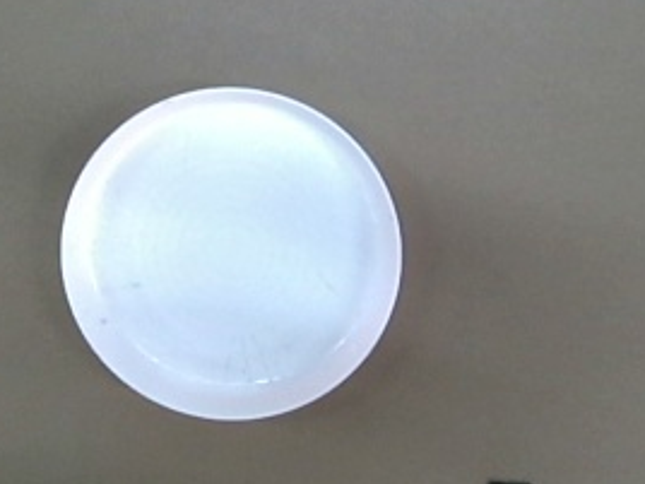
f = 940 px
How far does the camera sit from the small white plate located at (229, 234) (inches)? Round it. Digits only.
20
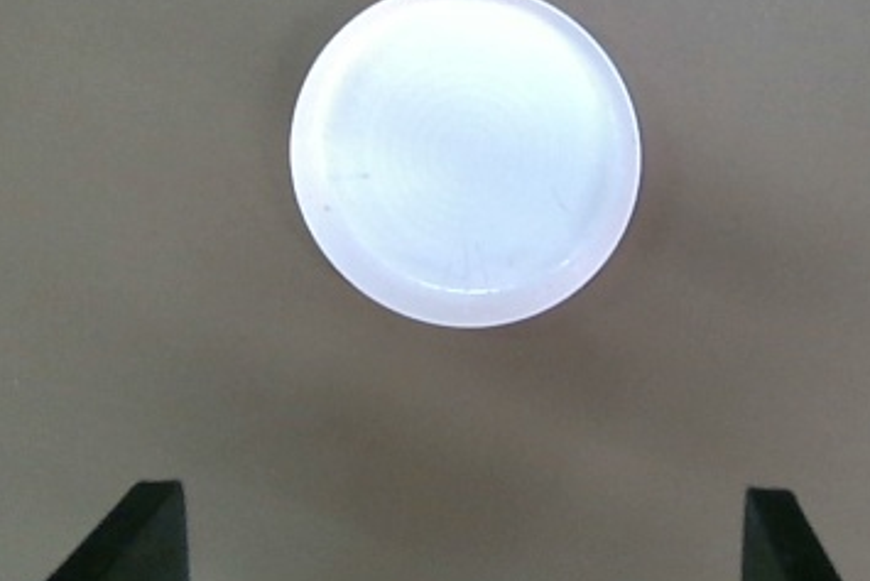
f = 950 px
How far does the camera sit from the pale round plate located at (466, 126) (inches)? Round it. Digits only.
20
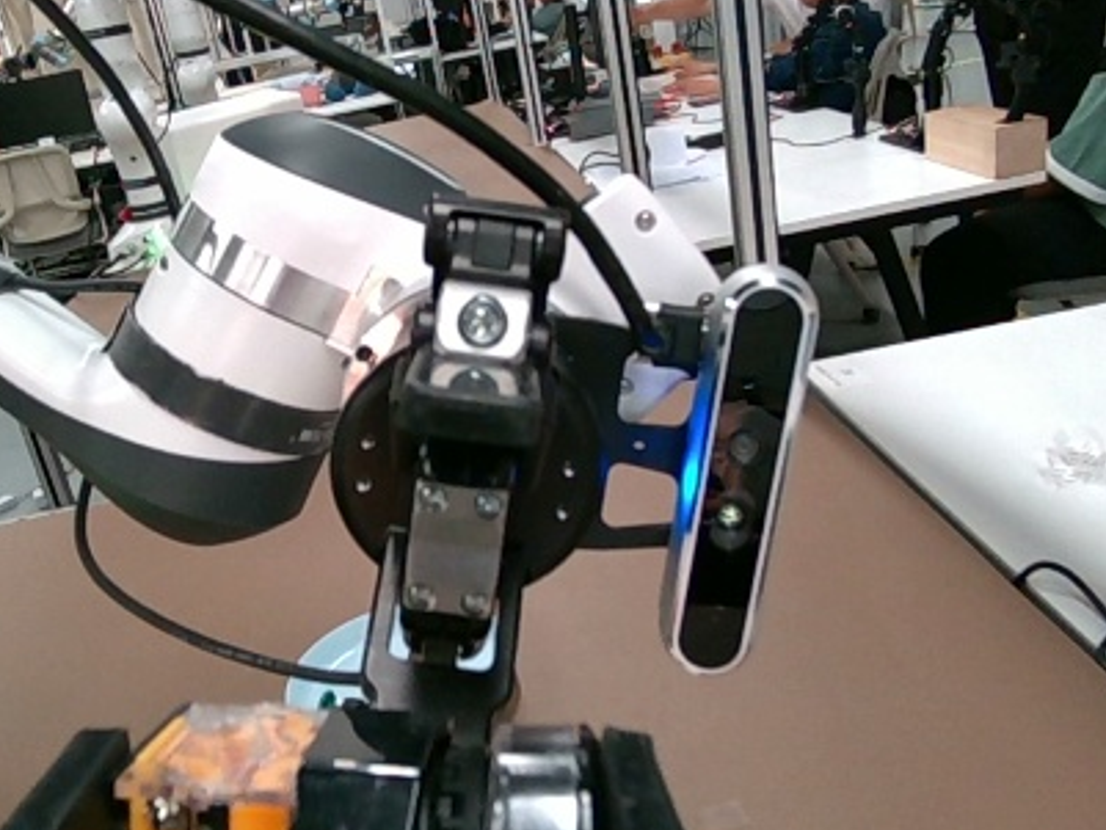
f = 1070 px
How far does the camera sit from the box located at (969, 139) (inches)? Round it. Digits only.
75
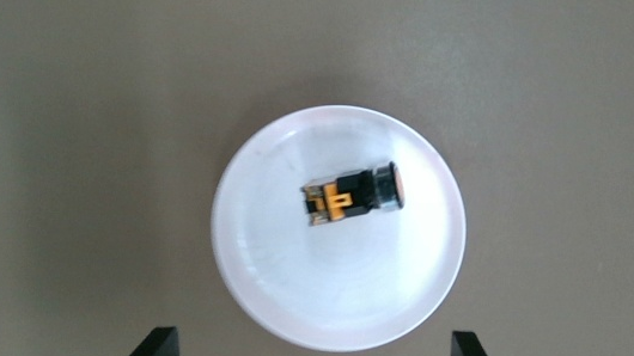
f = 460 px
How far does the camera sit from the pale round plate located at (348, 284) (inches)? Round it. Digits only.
14
